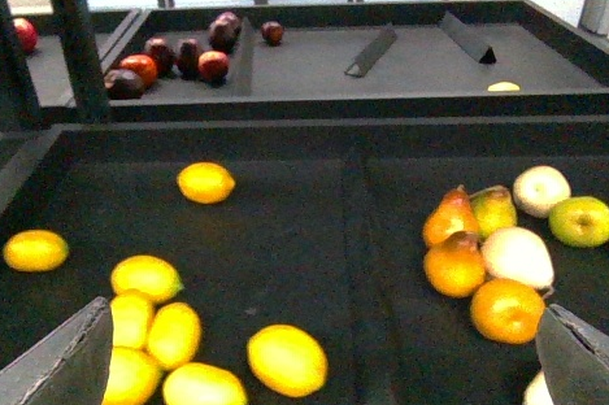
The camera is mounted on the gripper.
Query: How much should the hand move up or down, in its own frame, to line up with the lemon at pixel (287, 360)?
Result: 31.8 cm down
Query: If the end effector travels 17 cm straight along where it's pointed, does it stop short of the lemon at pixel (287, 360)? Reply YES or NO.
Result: YES
